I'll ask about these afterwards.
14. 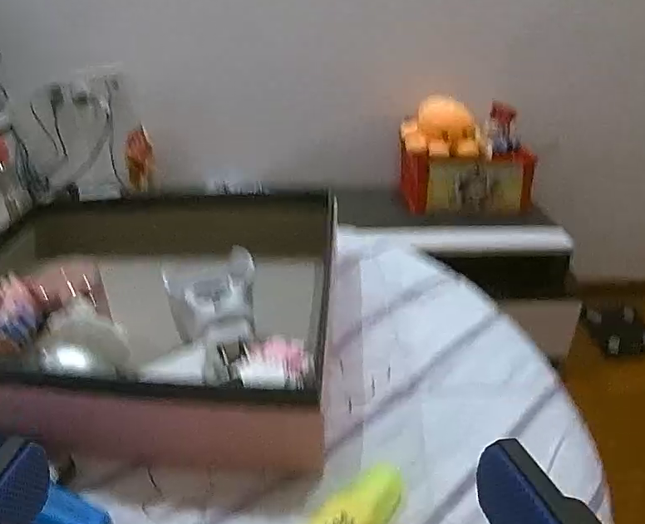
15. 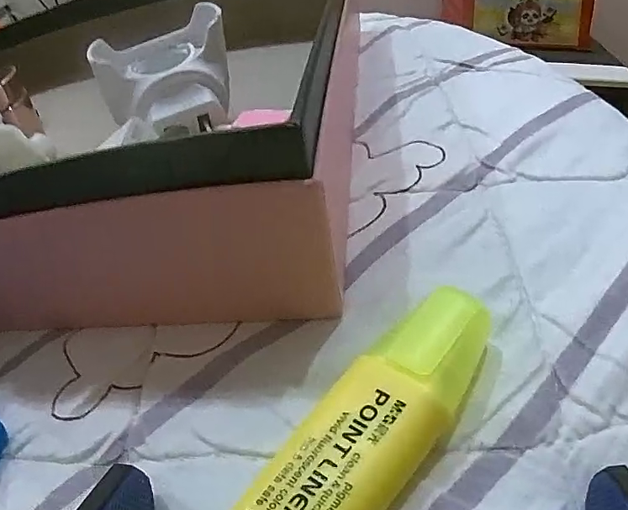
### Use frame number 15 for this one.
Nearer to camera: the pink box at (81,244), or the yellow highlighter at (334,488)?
I'd say the yellow highlighter.

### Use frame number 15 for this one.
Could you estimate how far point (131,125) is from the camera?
6.3 inches or so.

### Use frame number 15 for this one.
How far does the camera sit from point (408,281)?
The camera is 5.7 inches from point (408,281).

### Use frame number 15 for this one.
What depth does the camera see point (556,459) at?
3.9 inches or so.

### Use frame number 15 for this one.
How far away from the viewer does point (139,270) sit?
I'd estimate 5.3 inches.

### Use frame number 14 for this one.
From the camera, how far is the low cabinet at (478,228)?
It's 46.3 inches away.

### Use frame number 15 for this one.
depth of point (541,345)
Approximately 4.7 inches.

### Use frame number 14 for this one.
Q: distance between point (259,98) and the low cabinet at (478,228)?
Around 25.4 inches, point to point.

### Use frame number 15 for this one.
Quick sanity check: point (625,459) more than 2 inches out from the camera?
yes

